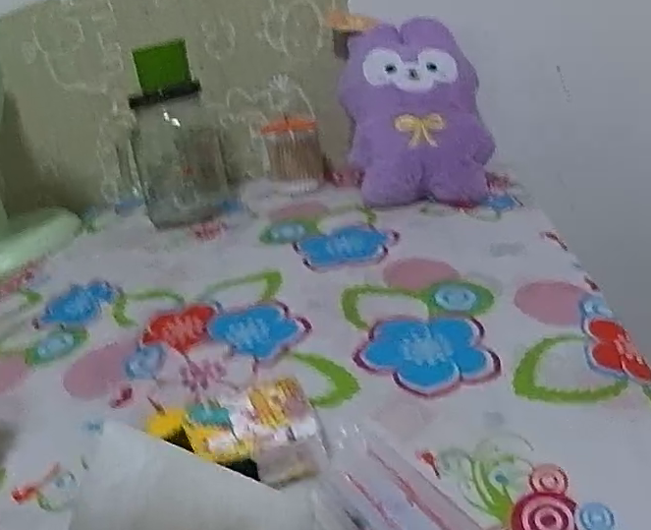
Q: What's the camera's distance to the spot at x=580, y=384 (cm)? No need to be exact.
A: Roughly 29 cm from the viewpoint.
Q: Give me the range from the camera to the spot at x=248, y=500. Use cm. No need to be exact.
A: 16 cm.
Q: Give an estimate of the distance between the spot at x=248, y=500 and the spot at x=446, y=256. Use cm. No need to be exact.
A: ~32 cm
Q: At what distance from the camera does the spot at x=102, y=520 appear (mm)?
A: It's 141 mm away.
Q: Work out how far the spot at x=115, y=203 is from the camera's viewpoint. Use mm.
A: 741 mm or so.
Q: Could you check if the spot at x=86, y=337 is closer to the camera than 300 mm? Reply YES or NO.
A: NO
